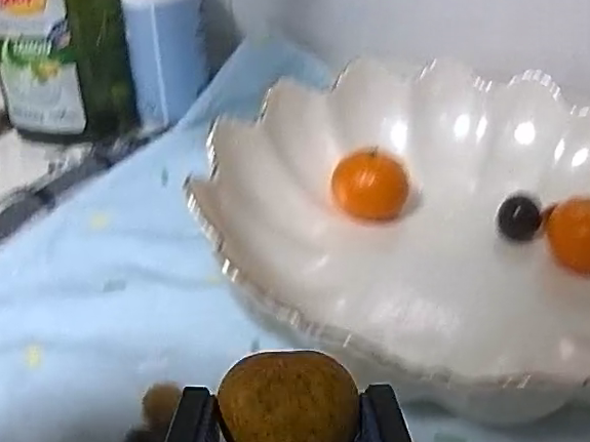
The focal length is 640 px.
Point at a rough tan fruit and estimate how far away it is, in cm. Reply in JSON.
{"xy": [285, 404], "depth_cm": 10.9}
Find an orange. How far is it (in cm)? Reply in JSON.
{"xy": [582, 228], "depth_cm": 31.7}
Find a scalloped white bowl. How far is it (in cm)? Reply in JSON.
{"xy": [433, 307], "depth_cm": 31.8}
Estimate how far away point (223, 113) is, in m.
0.478
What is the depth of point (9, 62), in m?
0.452
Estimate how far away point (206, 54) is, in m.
0.521
